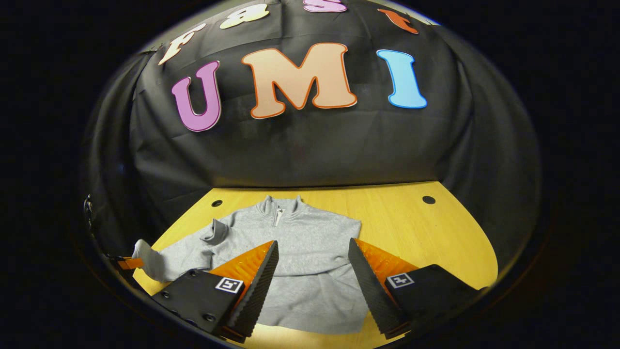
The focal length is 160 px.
In terms of distance from the camera, does the garment near <300, 242> exceed point <322, 149>? -> no
Tell me how far into the scene the desk near <426, 237> sits, measured from the camera. -> The camera is 12.2 in from the desk near <426, 237>.
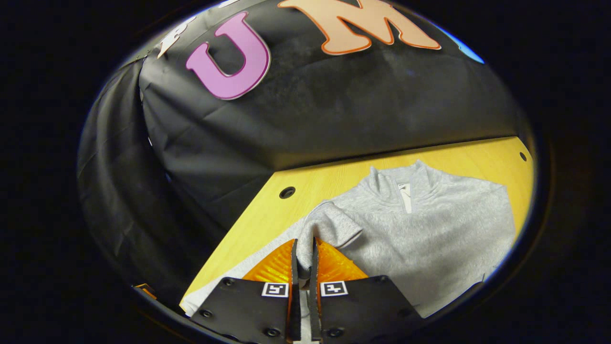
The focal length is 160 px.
Tell me how far into the scene the yellow tabletop near <267, 215> sits, measured from the camera. -> The camera is 14.8 in from the yellow tabletop near <267, 215>.
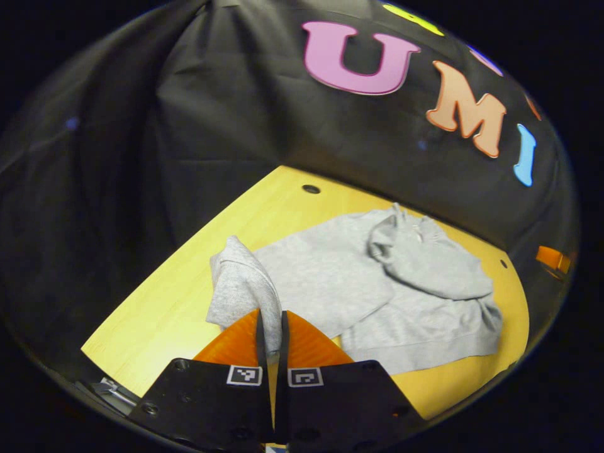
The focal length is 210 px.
Tell me how far into the scene the yellow wooden desk near <169, 308> sits, measured from the camera. -> The camera is 7.6 in from the yellow wooden desk near <169, 308>.
